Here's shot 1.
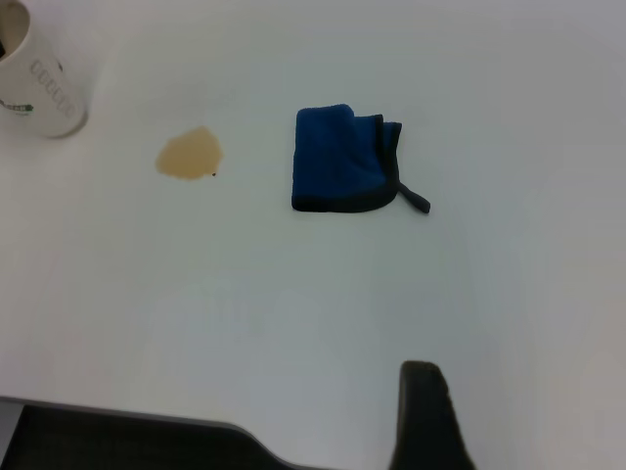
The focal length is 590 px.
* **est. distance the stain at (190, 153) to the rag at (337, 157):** 0.15 m.
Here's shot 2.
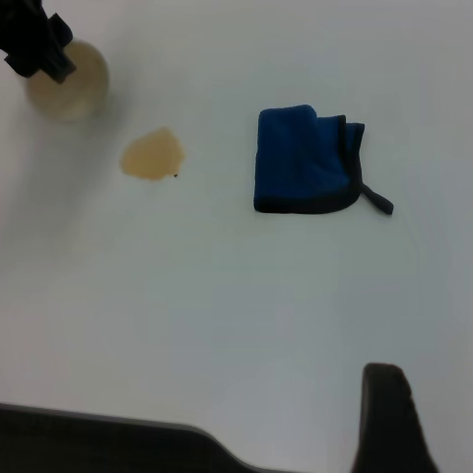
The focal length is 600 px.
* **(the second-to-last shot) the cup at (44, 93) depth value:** 0.57 m.
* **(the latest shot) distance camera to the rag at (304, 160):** 0.59 m.
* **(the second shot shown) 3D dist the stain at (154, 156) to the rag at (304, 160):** 0.15 m.
